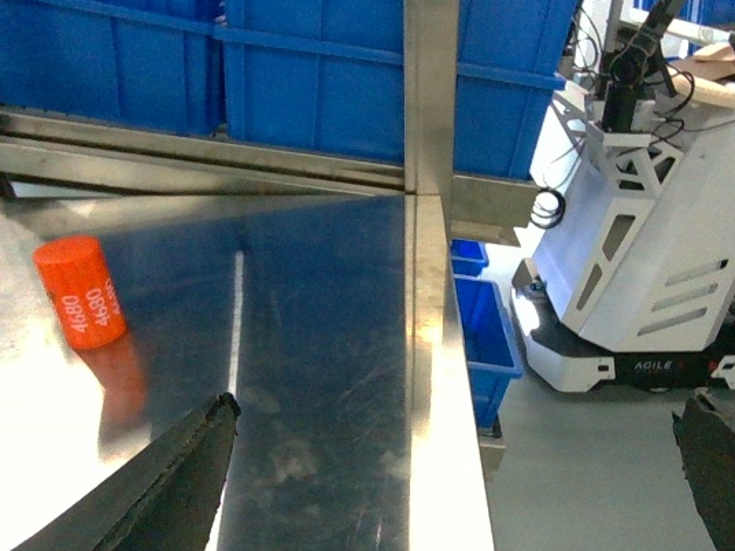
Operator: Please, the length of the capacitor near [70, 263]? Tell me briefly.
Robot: 9.3cm end to end.
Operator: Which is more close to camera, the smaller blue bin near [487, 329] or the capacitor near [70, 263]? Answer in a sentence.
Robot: The capacitor is closer.
